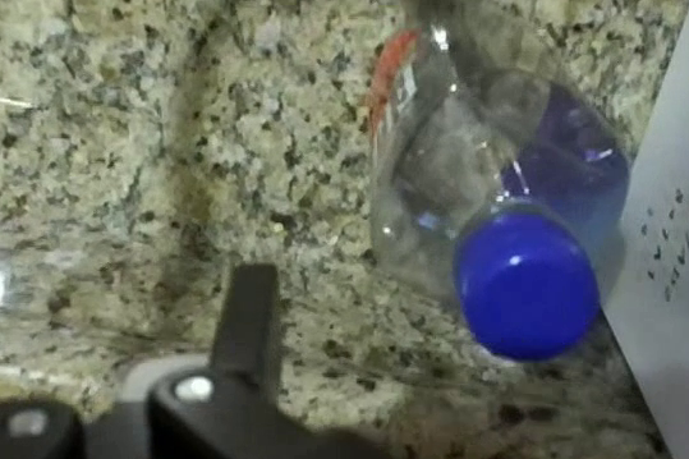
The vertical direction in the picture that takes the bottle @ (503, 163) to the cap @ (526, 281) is down.
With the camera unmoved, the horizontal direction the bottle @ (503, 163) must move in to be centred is left.
